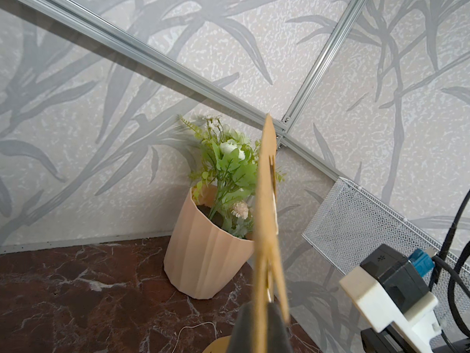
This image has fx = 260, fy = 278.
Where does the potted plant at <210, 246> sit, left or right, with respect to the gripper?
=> Left
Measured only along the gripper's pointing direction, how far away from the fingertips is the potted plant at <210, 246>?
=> 13.3 inches
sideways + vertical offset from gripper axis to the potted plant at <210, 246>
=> Left: 3.8 inches, then down: 11.0 inches
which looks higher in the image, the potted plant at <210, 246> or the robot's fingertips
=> The potted plant at <210, 246>
